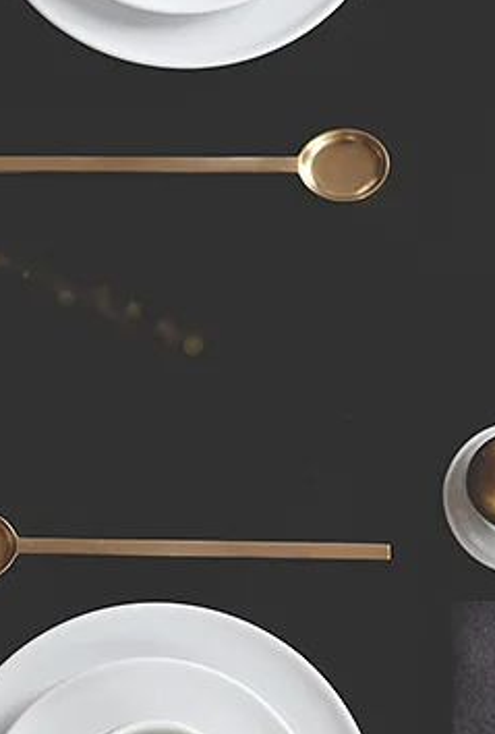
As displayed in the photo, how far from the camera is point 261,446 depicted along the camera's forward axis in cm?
100

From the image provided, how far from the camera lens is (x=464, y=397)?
3.31 feet

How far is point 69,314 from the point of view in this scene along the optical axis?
1.01 metres

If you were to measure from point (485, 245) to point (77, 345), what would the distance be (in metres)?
0.23

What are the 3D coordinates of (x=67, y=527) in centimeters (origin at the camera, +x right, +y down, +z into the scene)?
(-10, 9, 98)

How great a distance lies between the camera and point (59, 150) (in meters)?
1.03

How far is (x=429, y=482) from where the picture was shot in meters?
1.00

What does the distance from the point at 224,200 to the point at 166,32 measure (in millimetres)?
96

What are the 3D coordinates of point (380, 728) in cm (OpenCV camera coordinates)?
(7, 19, 96)

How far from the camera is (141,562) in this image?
0.98 m

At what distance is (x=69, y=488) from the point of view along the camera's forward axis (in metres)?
0.99

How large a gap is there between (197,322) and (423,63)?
20 cm

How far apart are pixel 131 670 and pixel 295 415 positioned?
171mm

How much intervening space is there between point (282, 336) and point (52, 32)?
215 mm

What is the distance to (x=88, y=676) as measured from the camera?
918mm

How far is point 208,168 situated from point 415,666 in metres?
0.29

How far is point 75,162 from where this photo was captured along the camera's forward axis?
102cm

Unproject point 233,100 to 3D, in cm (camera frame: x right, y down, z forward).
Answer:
(-1, -15, 103)
